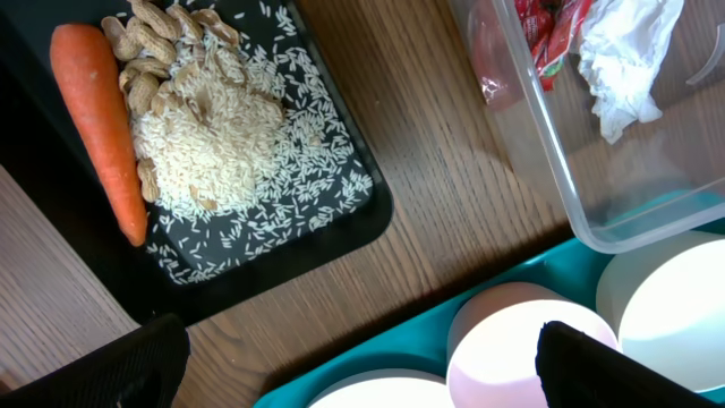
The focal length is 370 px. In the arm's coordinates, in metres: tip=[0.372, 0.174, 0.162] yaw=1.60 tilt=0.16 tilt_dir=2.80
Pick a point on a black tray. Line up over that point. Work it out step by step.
Black tray: at (339, 215)
Spot straight below the gripper: (348, 181)
Gap right in the image ~ -0.007 m
Gap up in the image ~ -0.025 m
Image right, in the arm's axes = (cos(yaw), sin(yaw)) = (cos(1.60), sin(1.60)) = (-0.029, 1.000)
Image up, in the arm's axes = (-sin(yaw), cos(yaw)) = (-1.000, -0.029)
Move = gap right * image right + gap up * image up = -0.007 * (-0.029, 1.000) + (-0.025) * (-1.000, -0.029) = (0.025, -0.006) m
Goal = tip + move = (0.372, 0.174) + (0.025, -0.006) = (0.397, 0.168) m
Length of the move = sqrt(0.025**2 + (-0.006)**2) = 0.026 m
Lined up before moving (within 0.02 m)? 0.026 >= 0.02, so no
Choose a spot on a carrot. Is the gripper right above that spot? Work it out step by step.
Carrot: at (102, 125)
Spot straight below the gripper: (348, 181)
Gap right in the image ~ -0.143 m
Gap up in the image ~ 0.039 m
Image right, in the arm's axes = (cos(yaw), sin(yaw)) = (cos(1.60), sin(1.60)) = (-0.029, 1.000)
Image up, in the arm's axes = (-sin(yaw), cos(yaw)) = (-1.000, -0.029)
Move = gap right * image right + gap up * image up = -0.143 * (-0.029, 1.000) + 0.039 * (-1.000, -0.029) = (-0.035, -0.144) m
Goal = tip + move = (0.372, 0.174) + (-0.035, -0.144) = (0.337, 0.030) m
Length of the move = sqrt((-0.035)**2 + (-0.144)**2) = 0.148 m
Lined up (within 0.02 m)? 0.148 >= 0.02, so no
